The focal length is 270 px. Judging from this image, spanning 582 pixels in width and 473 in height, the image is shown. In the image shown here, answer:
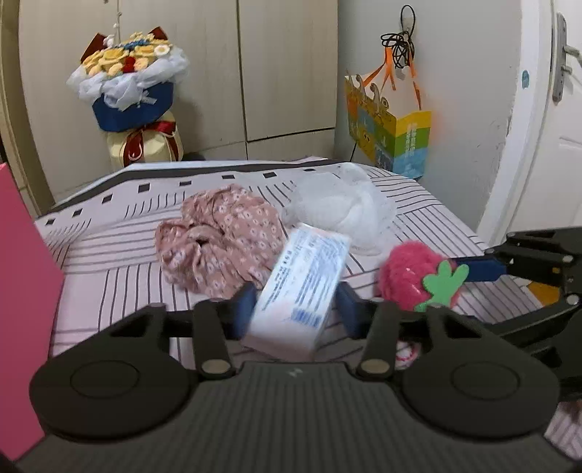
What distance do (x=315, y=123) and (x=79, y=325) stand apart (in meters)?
0.94

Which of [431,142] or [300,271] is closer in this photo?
[300,271]

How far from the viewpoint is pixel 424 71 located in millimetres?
513

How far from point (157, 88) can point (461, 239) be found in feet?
1.91

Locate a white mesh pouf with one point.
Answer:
[342,207]

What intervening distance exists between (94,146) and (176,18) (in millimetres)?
450

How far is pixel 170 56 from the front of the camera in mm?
443

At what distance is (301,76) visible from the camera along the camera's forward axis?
0.81 m

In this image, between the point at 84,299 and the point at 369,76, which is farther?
the point at 369,76

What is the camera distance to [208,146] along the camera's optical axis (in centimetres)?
81.7

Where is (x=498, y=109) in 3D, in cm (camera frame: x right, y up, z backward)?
(38.7, 21.7, -36.9)

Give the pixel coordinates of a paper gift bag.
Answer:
(391, 138)

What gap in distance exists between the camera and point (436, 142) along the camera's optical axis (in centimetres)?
55.1

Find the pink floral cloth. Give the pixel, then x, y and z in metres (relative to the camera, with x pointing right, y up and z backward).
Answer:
[222, 243], at (-0.046, -0.012, -0.171)

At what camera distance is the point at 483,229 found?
500 millimetres

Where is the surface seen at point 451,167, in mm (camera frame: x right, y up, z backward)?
(357, 128, -526)

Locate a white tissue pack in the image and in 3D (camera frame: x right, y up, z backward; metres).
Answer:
(305, 284), at (0.007, -0.032, -0.142)

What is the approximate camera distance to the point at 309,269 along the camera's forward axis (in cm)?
14.9

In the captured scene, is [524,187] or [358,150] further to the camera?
[358,150]

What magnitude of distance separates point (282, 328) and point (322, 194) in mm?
108

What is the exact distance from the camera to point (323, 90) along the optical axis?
2.856 ft
